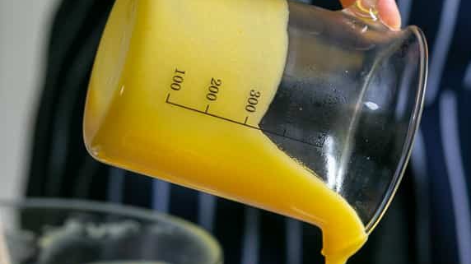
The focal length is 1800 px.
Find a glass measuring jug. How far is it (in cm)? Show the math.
Location: (257, 94)
Edge pixels: (101, 39), (410, 148)
Apparent size = sqrt((410 - 101)**2 + (148 - 39)**2) = 328 px
Physical size ~ 13.7 cm
Distance = focal length * physical size / apparent size = 1800 * 13.7 / 328 = 75.2 cm
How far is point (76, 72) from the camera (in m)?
1.161
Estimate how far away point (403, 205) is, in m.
1.179
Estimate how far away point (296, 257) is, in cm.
116.7
